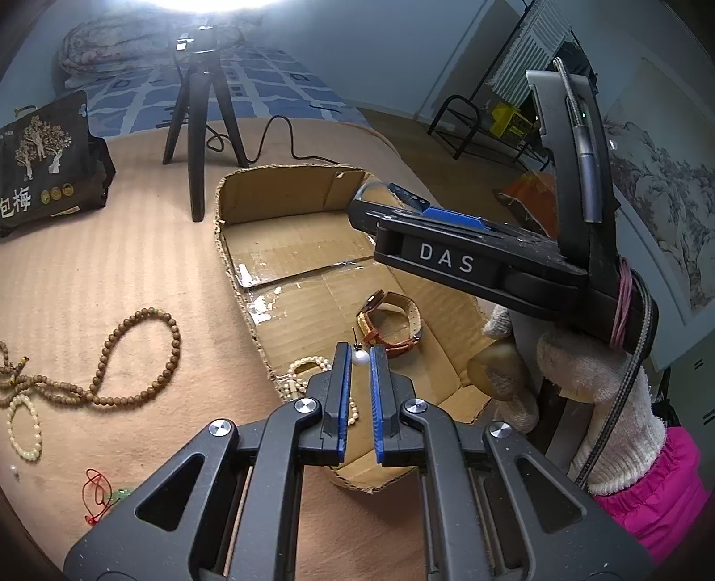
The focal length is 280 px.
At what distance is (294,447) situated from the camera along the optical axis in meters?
0.061

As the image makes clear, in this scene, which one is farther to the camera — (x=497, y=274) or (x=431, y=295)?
(x=431, y=295)

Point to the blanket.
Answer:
(112,250)

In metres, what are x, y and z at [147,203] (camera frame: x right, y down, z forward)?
(-0.239, -0.088, 0.235)

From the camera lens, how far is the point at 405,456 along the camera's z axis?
65mm

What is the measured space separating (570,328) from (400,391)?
0.231 feet

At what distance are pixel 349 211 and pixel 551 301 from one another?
0.408 feet

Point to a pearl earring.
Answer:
(361, 358)

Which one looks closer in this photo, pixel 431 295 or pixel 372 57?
pixel 431 295

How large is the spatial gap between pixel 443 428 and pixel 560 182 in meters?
0.092

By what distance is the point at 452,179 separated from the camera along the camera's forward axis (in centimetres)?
137.4

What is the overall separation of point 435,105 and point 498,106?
1.647 feet

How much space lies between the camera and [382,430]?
7.3cm

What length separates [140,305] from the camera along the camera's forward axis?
178mm

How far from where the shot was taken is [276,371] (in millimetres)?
193

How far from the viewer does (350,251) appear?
28.8cm

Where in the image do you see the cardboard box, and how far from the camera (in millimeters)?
[286, 197], 268 millimeters

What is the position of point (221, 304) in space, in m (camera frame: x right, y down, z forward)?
(-0.114, 0.019, 0.210)

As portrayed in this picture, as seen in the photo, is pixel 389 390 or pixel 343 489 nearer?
pixel 389 390

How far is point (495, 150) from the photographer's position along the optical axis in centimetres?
221.3
